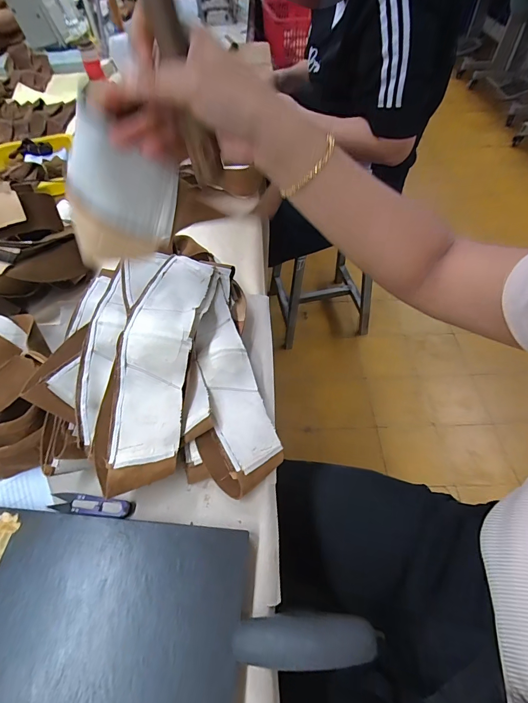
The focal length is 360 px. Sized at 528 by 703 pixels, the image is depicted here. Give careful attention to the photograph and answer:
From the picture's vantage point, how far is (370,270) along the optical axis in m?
0.364

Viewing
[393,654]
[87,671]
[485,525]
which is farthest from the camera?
[393,654]

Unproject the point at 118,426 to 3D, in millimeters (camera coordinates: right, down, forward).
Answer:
(-170, 88, 413)

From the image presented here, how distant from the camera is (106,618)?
343mm

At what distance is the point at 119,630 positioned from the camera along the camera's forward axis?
0.338 metres

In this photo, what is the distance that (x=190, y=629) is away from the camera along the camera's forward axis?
338 mm

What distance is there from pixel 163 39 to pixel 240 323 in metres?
0.356

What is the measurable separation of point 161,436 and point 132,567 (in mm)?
132

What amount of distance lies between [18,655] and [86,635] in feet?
0.193

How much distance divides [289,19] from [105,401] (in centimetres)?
185.6

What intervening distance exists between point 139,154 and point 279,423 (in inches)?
39.78

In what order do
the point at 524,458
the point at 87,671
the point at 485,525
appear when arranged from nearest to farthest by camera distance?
1. the point at 485,525
2. the point at 87,671
3. the point at 524,458

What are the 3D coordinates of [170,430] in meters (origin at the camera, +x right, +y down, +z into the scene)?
(-0.111, 0.094, 0.424)

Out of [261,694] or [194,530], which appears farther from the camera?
[194,530]

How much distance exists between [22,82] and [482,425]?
194.8 centimetres

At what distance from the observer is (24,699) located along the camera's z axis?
1.010ft

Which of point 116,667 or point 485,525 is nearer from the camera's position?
point 485,525

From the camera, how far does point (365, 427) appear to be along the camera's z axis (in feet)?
4.056

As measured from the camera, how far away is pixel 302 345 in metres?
1.446

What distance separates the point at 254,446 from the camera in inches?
17.35

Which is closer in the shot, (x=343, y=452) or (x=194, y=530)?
(x=194, y=530)

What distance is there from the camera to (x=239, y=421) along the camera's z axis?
46.0cm

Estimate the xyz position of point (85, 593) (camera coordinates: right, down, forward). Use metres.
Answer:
(-0.176, 0.239, 0.354)
